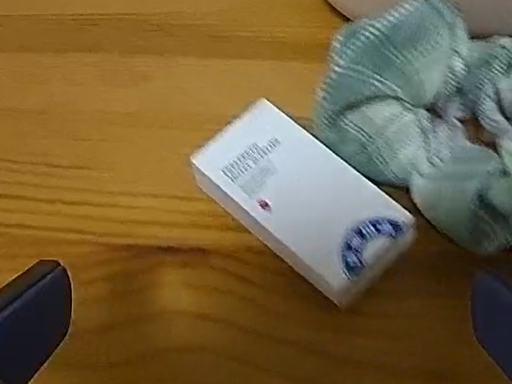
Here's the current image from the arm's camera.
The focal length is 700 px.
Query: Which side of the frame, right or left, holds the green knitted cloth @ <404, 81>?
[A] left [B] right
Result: [B]
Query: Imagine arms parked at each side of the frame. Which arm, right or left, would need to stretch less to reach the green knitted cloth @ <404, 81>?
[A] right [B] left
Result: [A]
